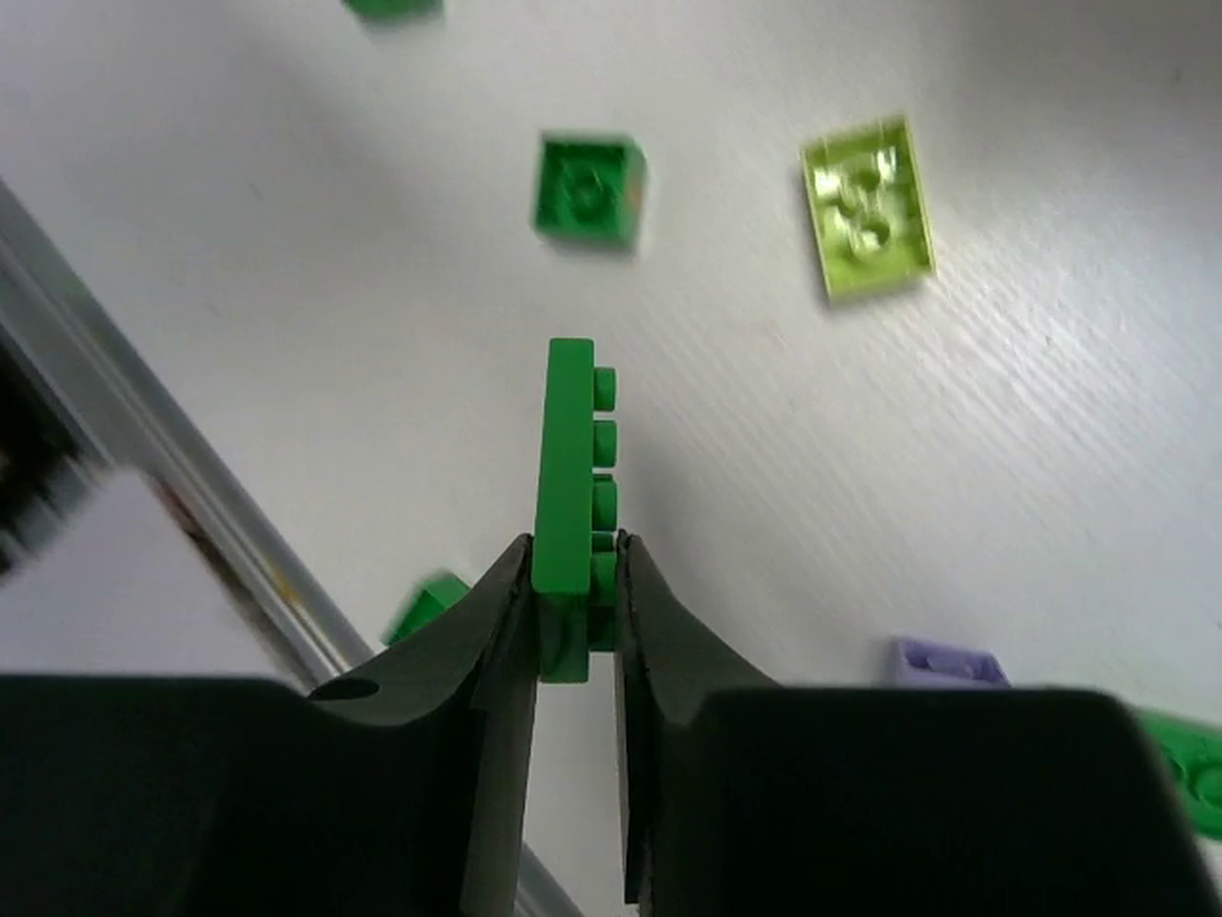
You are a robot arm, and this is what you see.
To push the small green lego @ (863, 182) toward the long green lego @ (579, 501), which side of the small green lego @ (863, 182) does my hand go on, left or right, from the camera's view? Answer: right
Which way, left or right, should the view swing so the shot moves off the long green lego @ (579, 501) and onto the small green lego @ (863, 182)? Answer: right
If the rule is 'grab the small green lego @ (863, 182) unless it is farther from the camera than the long green lego @ (579, 501)', should the small green lego @ (863, 182) be grabbed? Answer: no
